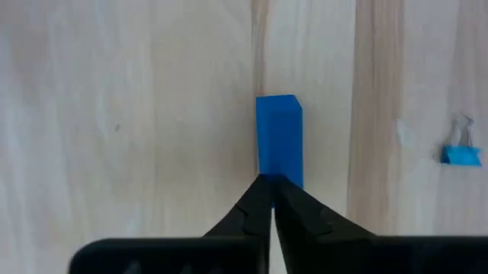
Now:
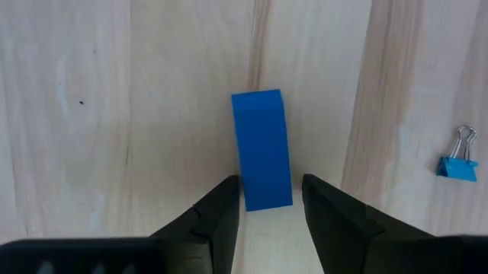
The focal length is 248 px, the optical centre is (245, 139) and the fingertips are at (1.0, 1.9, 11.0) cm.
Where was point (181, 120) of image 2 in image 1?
[199, 132]
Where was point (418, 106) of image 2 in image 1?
[413, 102]
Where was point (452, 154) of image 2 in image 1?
[454, 143]
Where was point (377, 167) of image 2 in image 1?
[380, 160]
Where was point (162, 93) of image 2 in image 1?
[181, 111]
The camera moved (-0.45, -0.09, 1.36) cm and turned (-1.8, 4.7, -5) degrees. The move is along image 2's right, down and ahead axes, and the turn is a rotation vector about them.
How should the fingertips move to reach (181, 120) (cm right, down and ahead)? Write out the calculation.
In image 1: (199, 132)
Lens distortion: small
Without the rotation = (199, 132) rotated by (1.8, -4.7, 5) degrees = (179, 119)
Shift in x = 179 - 181 = -2 px, too small to triangulate
Depth by eye: about 9.8 cm
Right of the camera = (x - centre x) * depth / focal length = (181 - 245) * 9.8 / 248 = -2.5 cm
Down from the camera = (y - centre y) * depth / focal length = (120 - 139) * 9.8 / 248 = -0.8 cm
From the fingertips = (right, down, depth) - fingertips = (-2.5, -0.8, 9.8) - (1.0, 1.9, 11.0) = (-3.5, -2.7, -1.2) cm
Is that point where the fingertips would close? no
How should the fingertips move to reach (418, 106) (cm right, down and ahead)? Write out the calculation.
In image 1: (413, 102)
Lens distortion: small
Without the rotation = (413, 102) rotated by (1.8, -4.7, 5) degrees = (388, 109)
Shift in x = 388 - 418 = -30 px
Pixels from centre = 388 - 245 = 143 px
Depth = (focal length * move right - pixels from centre * move ahead) / shift = (248 * (-0.45) - 143 * 1.36) / (-30) = (-111.6 - 194.48) / (-30) = -306.08 / (-30) = 10.2 cm
Right of the camera = (x - centre x) * depth / focal length = (418 - 245) * 10.2 / 248 = 7.1 cm
Down from the camera = (y - centre y) * depth / focal length = (106 - 139) * 10.2 / 248 = -1.4 cm
From the fingertips = (right, down, depth) - fingertips = (7.1, -1.4, 10.2) - (1.0, 1.9, 11.0) = (6.1, -3.3, -0.8) cm
Is that point where the fingertips would close? no
